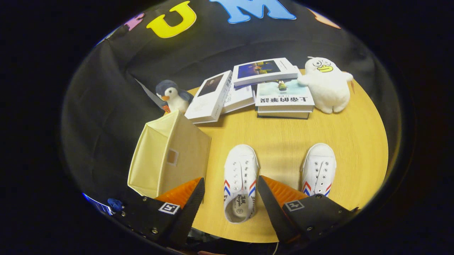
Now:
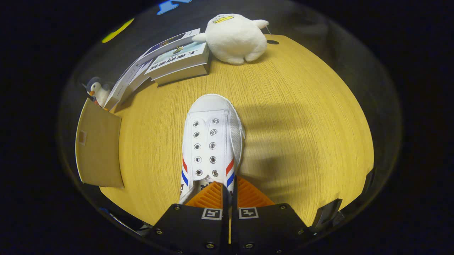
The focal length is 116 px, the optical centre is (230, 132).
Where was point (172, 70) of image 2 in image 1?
[282, 110]
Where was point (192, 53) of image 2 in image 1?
[304, 100]
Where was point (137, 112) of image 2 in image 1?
[235, 137]
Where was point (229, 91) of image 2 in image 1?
[324, 139]
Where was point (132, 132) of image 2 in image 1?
hidden
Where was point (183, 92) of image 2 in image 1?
[289, 132]
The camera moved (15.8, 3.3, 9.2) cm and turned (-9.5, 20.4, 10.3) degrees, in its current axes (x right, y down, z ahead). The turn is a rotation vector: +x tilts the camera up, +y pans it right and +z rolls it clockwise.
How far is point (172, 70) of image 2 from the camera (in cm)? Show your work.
Match in image 1: (282, 110)
Lens distortion: too large to triangulate
Estimated depth ≈ 21.4 cm
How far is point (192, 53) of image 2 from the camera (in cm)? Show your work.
Match in image 1: (304, 100)
Lens distortion: too large to triangulate
Estimated depth ≈ 18.8 cm
